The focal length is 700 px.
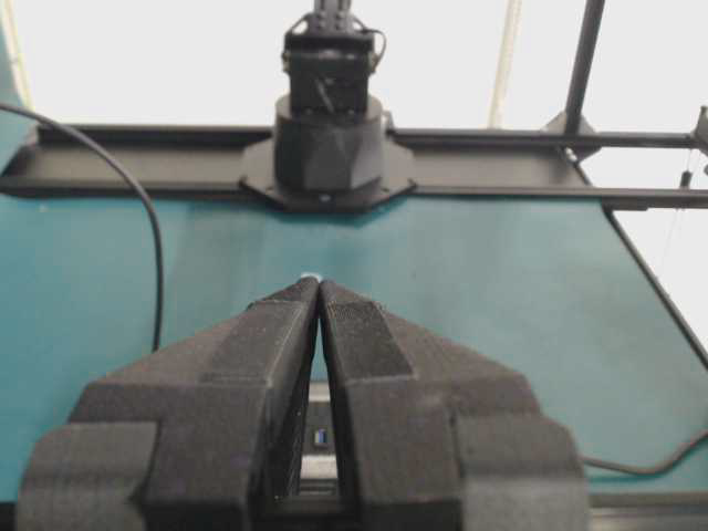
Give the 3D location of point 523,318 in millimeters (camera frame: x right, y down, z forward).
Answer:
(154, 48, 594)

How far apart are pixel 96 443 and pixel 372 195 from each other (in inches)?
27.48

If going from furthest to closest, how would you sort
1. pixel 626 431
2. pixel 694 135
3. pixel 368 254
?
pixel 694 135 > pixel 368 254 > pixel 626 431

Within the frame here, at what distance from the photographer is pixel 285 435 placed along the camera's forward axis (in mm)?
84

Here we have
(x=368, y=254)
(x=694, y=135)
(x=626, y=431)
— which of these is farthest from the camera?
(x=694, y=135)

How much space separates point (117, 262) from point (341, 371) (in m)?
0.615

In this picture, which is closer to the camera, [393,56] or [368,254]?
[368,254]

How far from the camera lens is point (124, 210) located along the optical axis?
73.9 cm

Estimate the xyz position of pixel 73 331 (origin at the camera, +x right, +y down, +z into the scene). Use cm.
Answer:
(-21.6, 5.7, 56.6)

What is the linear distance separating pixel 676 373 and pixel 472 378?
1.756 ft

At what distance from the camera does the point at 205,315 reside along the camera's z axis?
0.584m

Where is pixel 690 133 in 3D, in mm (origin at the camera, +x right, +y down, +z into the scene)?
(474, -174, 950)

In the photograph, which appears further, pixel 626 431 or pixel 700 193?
pixel 700 193

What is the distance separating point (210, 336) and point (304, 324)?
0.064 ft

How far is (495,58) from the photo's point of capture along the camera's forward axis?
1.160 m

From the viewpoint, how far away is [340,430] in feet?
0.240

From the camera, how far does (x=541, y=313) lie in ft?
1.972

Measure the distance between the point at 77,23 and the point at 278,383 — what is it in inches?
47.42

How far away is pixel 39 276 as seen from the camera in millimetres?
633

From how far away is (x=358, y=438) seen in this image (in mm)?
61

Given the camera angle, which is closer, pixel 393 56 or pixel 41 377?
pixel 41 377

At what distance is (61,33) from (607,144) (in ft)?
2.830

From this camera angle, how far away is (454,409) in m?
0.064
